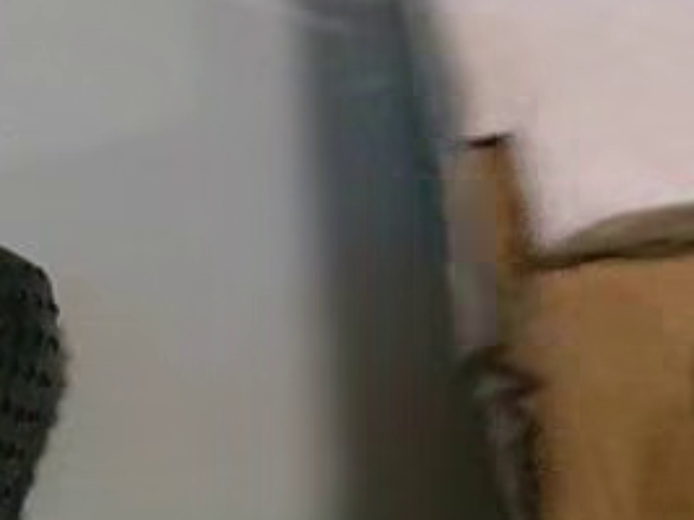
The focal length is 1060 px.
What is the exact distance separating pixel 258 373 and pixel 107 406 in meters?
0.02

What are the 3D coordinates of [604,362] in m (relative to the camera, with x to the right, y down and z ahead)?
(0.024, 0.009, 0.097)

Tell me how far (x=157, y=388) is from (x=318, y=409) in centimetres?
1.8

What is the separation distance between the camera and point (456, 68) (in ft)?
0.31

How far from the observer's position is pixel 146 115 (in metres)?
0.14

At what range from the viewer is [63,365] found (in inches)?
4.47

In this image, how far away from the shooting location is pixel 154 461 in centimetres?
10.9

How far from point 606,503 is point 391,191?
2.40 inches

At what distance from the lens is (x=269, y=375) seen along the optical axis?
0.388ft

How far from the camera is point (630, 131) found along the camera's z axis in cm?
9.1

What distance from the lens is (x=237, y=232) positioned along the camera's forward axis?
132 millimetres

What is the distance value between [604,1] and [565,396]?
3.7cm

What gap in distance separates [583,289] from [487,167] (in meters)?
0.01

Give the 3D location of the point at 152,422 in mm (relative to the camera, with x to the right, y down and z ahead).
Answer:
(-20, 17, 111)

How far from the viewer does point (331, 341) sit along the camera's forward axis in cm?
12.3

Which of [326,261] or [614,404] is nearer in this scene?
[614,404]

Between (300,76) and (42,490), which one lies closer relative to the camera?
(42,490)

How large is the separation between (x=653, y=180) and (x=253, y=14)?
91 millimetres

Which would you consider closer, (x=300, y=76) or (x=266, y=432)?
(x=266, y=432)

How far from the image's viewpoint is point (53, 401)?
0.359ft

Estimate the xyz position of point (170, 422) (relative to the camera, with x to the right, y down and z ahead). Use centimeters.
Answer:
(-1.9, 1.7, 11.2)
